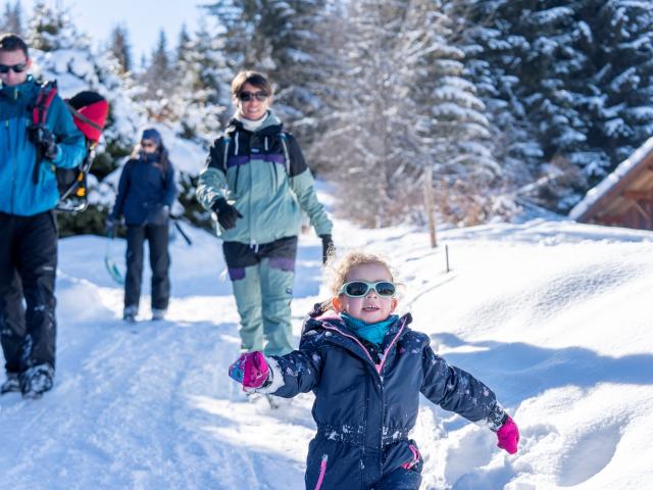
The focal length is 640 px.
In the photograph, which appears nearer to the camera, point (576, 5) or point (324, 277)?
point (324, 277)

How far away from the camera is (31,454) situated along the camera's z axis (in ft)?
10.7

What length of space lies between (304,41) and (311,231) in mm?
14804

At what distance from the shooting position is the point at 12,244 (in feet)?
13.7

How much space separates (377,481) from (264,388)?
55 cm

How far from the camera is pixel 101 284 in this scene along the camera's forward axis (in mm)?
10141

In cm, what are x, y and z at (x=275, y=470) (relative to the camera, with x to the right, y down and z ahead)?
(-26, 114, 321)

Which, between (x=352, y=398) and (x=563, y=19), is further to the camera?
(x=563, y=19)

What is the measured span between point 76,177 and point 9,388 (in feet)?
4.92

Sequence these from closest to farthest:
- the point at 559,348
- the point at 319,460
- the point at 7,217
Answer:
the point at 319,460 → the point at 559,348 → the point at 7,217

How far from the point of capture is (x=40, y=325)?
4.16m

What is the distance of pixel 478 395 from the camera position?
8.21 feet

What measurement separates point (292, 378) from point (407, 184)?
66.5 ft

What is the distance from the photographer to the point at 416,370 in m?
2.44

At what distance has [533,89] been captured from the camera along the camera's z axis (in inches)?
1062

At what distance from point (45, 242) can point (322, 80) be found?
29.0 m

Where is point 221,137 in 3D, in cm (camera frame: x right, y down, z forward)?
(-70, -72, 428)

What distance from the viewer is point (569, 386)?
3.01m

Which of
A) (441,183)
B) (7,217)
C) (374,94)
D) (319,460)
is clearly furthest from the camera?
(374,94)

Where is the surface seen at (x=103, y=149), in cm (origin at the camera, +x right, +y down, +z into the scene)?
(-448, -192, 1278)

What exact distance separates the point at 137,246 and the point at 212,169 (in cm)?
320

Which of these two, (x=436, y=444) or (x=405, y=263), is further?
(x=405, y=263)

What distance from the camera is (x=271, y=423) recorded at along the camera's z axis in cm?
393
